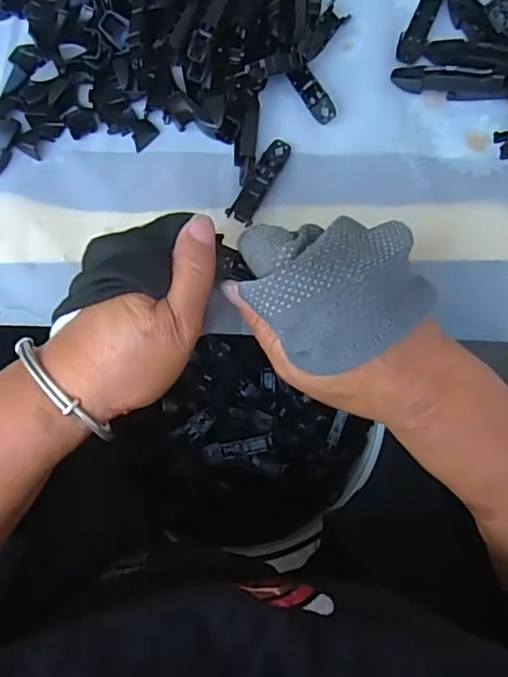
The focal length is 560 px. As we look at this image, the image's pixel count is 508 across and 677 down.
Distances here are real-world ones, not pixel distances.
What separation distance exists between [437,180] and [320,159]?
0.252ft

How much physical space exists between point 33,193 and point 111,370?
0.583 feet

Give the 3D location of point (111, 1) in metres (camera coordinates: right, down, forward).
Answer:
(-0.100, -0.236, 0.380)

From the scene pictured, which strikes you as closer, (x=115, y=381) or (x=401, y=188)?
(x=115, y=381)

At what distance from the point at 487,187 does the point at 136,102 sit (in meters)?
0.239

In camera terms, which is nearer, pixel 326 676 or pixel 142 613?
pixel 326 676

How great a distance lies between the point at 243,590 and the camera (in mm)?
251

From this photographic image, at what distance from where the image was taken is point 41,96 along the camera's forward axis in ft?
1.202

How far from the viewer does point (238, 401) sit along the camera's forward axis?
51.2cm

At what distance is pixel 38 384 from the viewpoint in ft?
0.813

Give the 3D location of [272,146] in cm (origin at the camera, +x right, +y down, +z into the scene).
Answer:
(1.2, -12.7, 36.7)

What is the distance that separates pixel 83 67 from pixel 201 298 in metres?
0.221

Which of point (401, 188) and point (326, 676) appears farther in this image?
point (401, 188)

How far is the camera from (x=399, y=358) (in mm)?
270

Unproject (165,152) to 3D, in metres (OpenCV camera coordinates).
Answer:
(-0.059, -0.125, 0.368)

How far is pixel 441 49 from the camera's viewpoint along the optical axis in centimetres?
39.5

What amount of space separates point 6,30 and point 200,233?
267 millimetres

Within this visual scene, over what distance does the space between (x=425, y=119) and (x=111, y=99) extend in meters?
0.214

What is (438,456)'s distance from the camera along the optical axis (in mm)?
282

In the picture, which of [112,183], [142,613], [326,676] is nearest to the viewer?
[326,676]

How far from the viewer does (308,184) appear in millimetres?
367

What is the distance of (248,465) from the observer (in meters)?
0.514

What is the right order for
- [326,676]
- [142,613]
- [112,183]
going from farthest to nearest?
1. [112,183]
2. [142,613]
3. [326,676]
